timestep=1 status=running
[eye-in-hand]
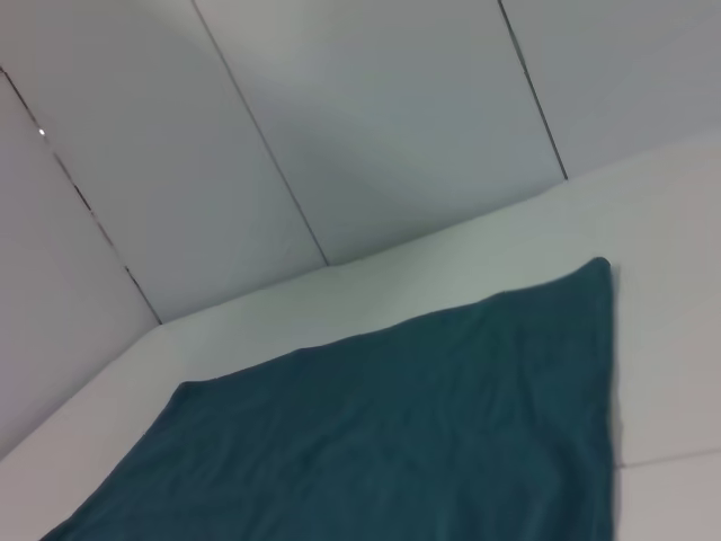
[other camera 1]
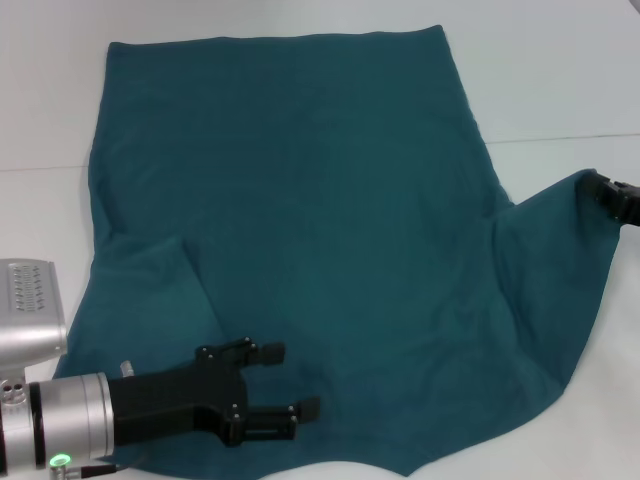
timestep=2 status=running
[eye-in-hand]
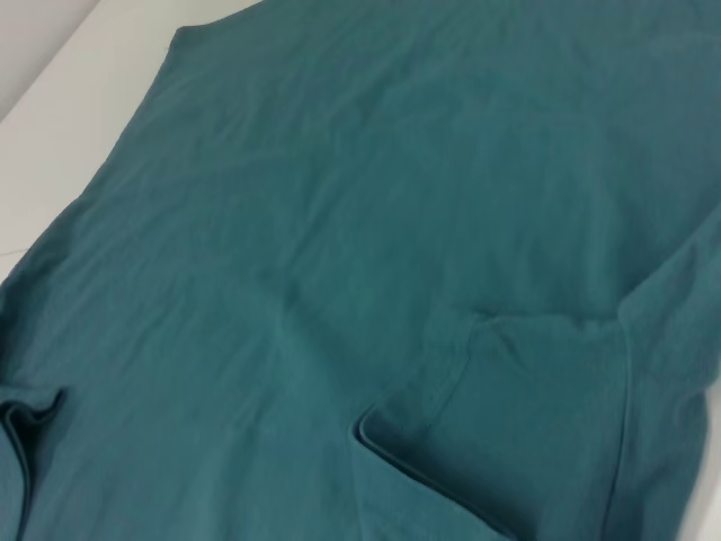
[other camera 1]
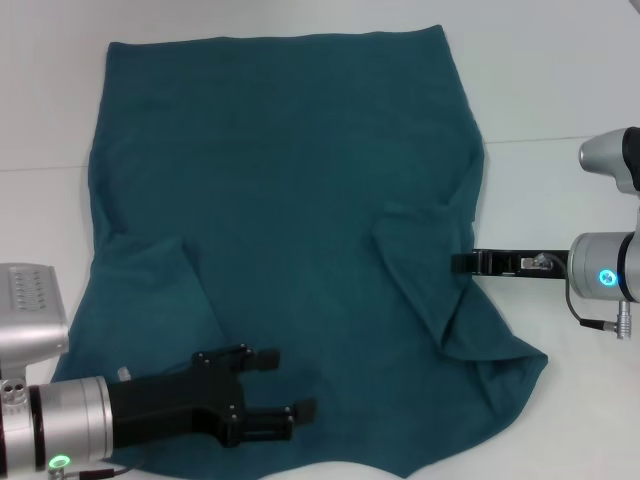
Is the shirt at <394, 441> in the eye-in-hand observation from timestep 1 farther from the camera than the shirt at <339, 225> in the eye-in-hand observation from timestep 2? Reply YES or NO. YES.
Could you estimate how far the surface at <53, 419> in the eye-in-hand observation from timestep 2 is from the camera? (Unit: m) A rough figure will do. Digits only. 0.39
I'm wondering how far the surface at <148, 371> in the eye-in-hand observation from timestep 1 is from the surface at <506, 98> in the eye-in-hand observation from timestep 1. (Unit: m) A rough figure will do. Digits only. 0.64
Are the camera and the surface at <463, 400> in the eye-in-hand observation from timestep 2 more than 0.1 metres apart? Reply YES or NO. YES.
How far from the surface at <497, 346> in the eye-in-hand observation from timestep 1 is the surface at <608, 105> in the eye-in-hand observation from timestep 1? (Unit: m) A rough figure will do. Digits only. 0.45
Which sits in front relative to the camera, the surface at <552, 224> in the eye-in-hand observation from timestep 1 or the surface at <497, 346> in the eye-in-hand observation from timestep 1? surface at <497, 346> in the eye-in-hand observation from timestep 1
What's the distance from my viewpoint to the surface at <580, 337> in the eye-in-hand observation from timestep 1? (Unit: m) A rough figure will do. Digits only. 0.54
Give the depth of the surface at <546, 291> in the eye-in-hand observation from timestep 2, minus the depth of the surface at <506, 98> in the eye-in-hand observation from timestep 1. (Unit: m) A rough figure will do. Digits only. -0.63
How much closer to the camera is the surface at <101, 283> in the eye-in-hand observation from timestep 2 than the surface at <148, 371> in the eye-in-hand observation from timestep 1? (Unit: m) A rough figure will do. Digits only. 0.56
